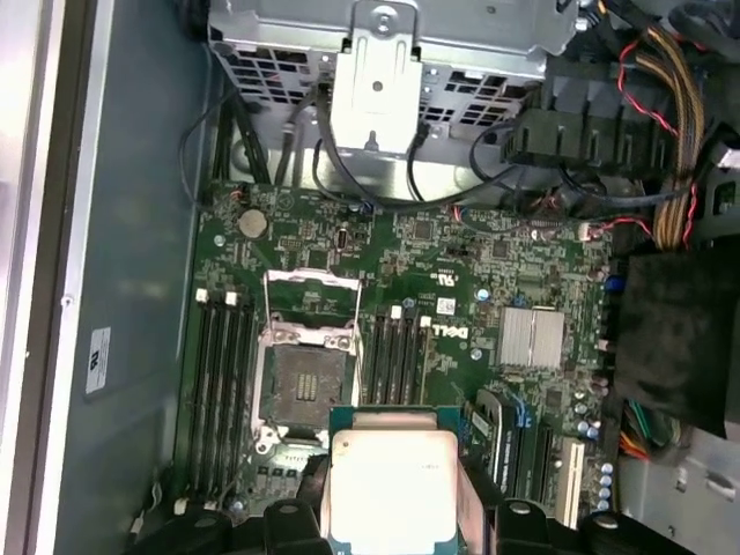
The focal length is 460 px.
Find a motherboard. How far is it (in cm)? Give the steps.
Location: (327, 303)
Endpoints: (185, 345), (597, 379)
Size in the image = sqrt((597 - 185)^2 + (379 - 345)^2) = 413 px
Physical size ≈ 30.5 cm
Depth = focal length * physical size / size in the image = 460 * 30.5 / 413 = 34.0 cm
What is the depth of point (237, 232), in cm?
33.4
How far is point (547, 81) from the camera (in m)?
0.26
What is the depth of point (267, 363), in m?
0.33
